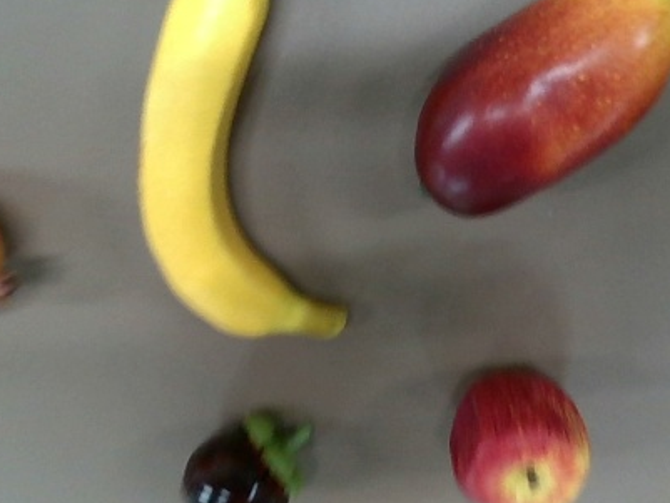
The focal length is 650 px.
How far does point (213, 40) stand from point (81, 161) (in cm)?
10.5

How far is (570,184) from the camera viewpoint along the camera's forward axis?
11.95 inches

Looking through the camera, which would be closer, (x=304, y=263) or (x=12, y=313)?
(x=304, y=263)

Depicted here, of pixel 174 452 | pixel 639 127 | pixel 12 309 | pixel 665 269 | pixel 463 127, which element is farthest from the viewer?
pixel 174 452

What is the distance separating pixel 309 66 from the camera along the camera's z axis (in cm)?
29.3

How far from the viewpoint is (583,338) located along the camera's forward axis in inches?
13.32

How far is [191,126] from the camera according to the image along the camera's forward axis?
27.2cm

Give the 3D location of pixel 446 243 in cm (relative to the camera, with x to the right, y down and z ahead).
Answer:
(5.6, -0.4, 32.3)

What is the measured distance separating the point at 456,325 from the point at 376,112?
0.395 ft

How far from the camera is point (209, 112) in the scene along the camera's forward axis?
0.27 metres

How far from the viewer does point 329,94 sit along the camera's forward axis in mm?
297

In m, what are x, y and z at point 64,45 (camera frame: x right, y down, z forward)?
(-0.119, -0.090, 0.300)

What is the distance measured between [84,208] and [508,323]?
0.23 meters

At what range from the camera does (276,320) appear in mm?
324

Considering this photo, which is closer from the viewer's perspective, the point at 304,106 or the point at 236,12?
the point at 236,12

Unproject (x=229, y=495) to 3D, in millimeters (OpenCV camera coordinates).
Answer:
(-55, 129, 339)

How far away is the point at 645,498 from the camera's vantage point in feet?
1.26

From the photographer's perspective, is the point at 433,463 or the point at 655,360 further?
the point at 433,463

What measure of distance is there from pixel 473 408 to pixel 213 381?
149 mm

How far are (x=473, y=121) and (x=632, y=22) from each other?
0.215 feet

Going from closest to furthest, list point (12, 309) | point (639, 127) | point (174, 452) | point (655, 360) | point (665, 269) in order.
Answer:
1. point (639, 127)
2. point (665, 269)
3. point (655, 360)
4. point (12, 309)
5. point (174, 452)

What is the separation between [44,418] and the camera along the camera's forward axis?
395 millimetres

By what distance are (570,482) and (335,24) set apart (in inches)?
9.47
